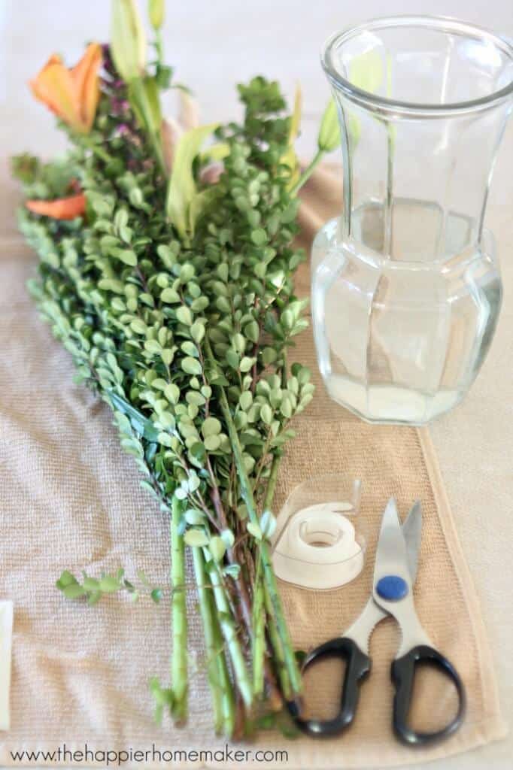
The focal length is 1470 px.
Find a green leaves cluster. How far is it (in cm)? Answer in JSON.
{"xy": [190, 364], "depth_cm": 116.8}
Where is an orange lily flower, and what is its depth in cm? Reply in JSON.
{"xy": [71, 89], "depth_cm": 141.7}
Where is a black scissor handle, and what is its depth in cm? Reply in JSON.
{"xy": [347, 688], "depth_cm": 103.1}
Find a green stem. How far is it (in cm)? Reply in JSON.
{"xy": [263, 546], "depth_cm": 108.7}
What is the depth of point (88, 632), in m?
1.11
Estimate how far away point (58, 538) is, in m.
1.17
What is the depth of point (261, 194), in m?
1.35
